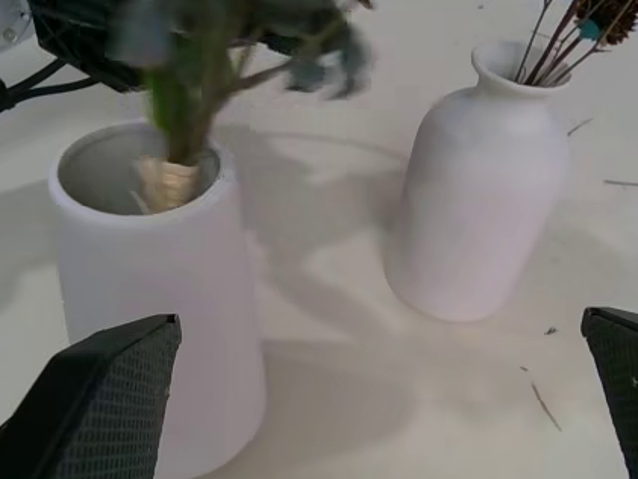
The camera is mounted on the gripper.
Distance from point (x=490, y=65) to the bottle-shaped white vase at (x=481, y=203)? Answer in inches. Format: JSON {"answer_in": 2.5}
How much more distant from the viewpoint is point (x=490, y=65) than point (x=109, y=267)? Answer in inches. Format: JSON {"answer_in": 3.9}
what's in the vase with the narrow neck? thin dried stems
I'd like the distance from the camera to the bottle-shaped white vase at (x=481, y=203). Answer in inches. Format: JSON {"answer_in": 11.3}
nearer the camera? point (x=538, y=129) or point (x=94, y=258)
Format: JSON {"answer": "point (x=94, y=258)"}
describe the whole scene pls A wide-mouthed whitish vase stands on the left with a blurry leafy bunch at its opening, and a narrower-necked one with dried stems stands on the right. Both are on a pale surface with shadows and a few bits of dry plant debris. Dark textured gripper fingers show at the lower edges, and there's some black equipment with cables at the top left.
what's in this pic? Two whitish vases on a pale surface, with a blurry bunch of greenery at the left one and dried stems in the right one, seen between dark gripper fingers.
